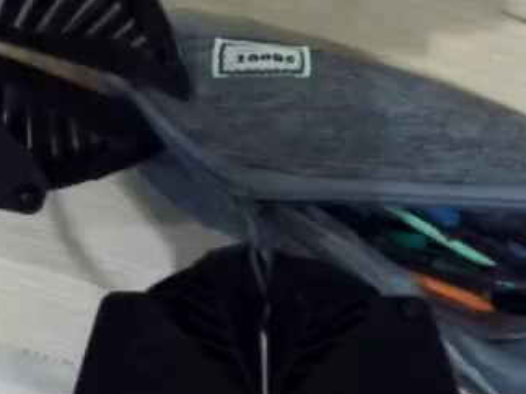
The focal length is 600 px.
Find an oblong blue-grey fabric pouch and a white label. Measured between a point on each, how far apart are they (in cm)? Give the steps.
Oblong blue-grey fabric pouch: at (310, 129), depth ≈ 21.4 cm
White label: at (245, 57), depth ≈ 22.3 cm
Gap in the image plane ≈ 3.7 cm
Depth gap = 22.3 − 21.4 = 0.9 cm
Distance = √(gap in the image plane² + depth gap²) = √(3.7² + 0.9²) = 3.8 cm
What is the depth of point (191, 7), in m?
0.261
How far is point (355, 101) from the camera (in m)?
0.220
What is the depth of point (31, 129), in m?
0.176
